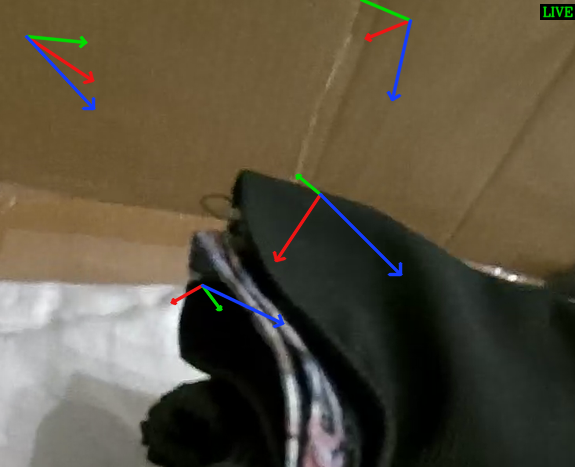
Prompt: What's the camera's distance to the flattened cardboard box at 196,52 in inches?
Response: approx. 11.7 inches

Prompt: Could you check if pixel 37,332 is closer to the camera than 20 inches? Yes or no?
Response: yes

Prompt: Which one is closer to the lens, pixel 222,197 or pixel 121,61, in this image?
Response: pixel 121,61

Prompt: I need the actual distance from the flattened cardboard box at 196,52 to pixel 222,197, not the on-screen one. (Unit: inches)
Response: approx. 4.3 inches

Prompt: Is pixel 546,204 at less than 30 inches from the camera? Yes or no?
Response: yes

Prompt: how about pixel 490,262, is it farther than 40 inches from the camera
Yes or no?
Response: no

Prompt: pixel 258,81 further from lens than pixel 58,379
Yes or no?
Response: yes

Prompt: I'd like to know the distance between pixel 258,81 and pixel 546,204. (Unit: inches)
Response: approx. 8.2 inches

